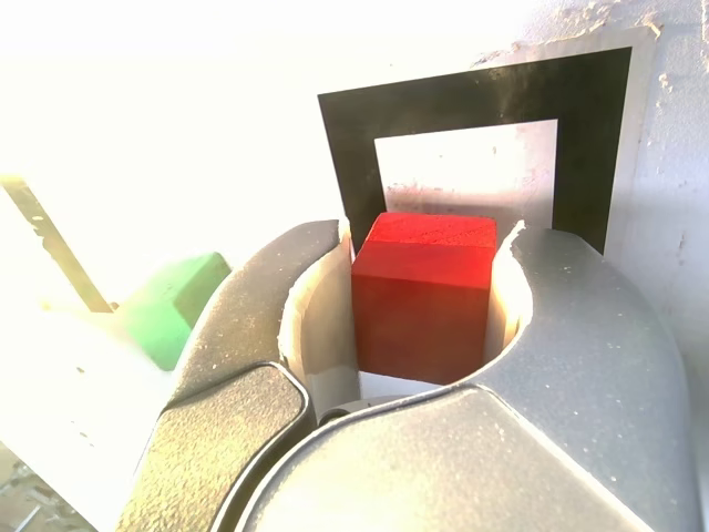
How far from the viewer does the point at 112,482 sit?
0.461 metres

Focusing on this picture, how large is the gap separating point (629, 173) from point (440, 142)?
0.063 metres

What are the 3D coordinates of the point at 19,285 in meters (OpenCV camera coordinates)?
(-0.219, 0.012, 0.283)

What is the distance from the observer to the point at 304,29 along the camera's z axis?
0.467 ft

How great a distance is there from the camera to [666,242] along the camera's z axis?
0.494 feet

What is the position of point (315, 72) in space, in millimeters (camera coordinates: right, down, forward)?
(-13, -67, 150)

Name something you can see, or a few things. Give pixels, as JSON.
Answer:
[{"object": "red cube", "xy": [427, 294]}]

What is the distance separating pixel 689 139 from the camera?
0.131m

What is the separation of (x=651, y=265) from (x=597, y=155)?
0.049 meters

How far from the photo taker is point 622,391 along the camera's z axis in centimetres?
6.1

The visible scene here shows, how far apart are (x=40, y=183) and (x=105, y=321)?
99mm

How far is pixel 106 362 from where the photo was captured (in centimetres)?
31.1

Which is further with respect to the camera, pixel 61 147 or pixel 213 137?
pixel 61 147

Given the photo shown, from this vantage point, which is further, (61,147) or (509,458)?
(61,147)

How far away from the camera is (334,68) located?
0.483 ft

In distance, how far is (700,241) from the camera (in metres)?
0.147

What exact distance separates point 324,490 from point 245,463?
0.044 feet

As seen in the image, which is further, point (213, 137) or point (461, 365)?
point (213, 137)
